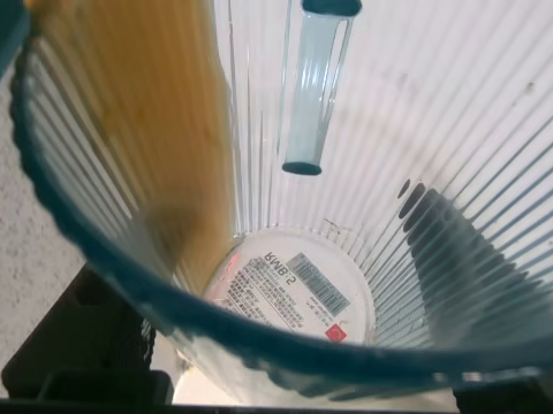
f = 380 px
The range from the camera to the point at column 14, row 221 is 0.25 m.
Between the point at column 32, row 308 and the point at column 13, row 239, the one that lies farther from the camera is the point at column 32, row 308.
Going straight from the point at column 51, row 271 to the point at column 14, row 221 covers 0.08 m.
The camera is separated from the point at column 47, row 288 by 0.32 m.
